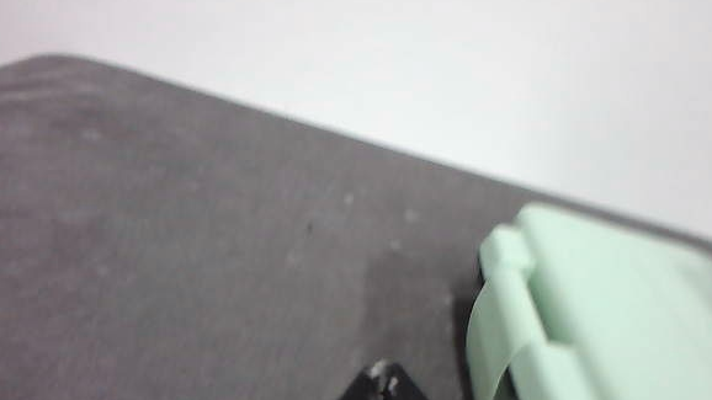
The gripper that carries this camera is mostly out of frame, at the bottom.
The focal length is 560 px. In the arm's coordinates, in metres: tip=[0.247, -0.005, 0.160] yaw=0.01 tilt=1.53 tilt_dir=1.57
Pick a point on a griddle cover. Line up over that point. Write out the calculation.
Griddle cover: at (633, 384)
Going straight down, the gripper lands: below the picture
Gap right in the picture ≈ 0.125 m
Gap up in the picture ≈ 0.102 m
Picture right, in the arm's axes = (cos(yaw), sin(yaw)) = (cos(0.01), sin(0.01)) = (1.000, 0.010)
Picture up, in the arm's axes = (-sin(yaw), cos(yaw)) = (-0.010, 1.000)
Move = gap right × picture right + gap up × picture up = 0.125 × (1.000, 0.010) + 0.102 × (-0.010, 1.000) = (0.124, 0.103) m
Target = tip + move = (0.247, -0.005) + (0.124, 0.103) = (0.371, 0.098) m
Distance to move = √(0.124² + 0.103²) = 0.161 m
Lined up to begin with (within 0.02 m)? 0.161 ≥ 0.02, so no
